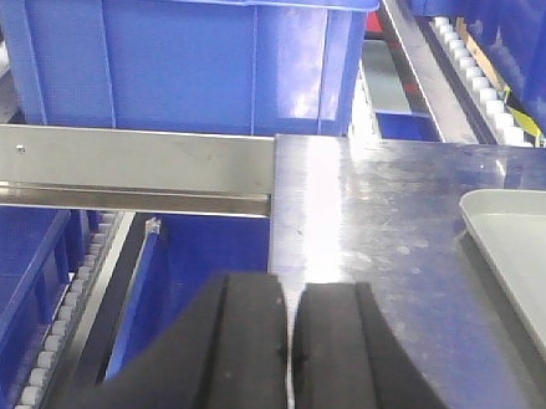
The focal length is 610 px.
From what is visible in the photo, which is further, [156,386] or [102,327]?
[102,327]

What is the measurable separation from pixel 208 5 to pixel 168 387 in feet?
1.608

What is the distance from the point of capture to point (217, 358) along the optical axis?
0.091 meters

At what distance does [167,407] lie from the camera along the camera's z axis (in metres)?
0.075

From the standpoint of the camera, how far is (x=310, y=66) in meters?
0.566

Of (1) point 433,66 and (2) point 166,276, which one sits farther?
(2) point 166,276

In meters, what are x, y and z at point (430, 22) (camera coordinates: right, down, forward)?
(0.266, -0.306, 1.017)

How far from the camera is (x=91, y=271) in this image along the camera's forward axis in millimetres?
1177

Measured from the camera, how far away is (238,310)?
0.106 meters

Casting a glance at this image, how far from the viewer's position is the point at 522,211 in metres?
0.447

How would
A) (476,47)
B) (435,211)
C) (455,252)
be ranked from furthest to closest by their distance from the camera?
(476,47) → (435,211) → (455,252)

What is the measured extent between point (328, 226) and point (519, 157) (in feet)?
0.764

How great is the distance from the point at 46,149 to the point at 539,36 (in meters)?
0.538

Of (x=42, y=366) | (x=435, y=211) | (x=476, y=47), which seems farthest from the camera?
(x=42, y=366)

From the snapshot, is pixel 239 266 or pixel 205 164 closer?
pixel 205 164

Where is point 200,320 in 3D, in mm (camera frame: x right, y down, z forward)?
(-12, 19, 102)

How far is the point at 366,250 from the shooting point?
0.403 metres

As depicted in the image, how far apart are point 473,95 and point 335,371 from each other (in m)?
0.757

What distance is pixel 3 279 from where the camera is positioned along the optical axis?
3.824 feet

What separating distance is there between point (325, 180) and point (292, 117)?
126 millimetres

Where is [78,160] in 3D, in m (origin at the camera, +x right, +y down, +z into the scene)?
(-0.190, -0.043, 0.603)

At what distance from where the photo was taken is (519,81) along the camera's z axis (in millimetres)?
741

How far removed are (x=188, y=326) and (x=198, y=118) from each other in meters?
0.512
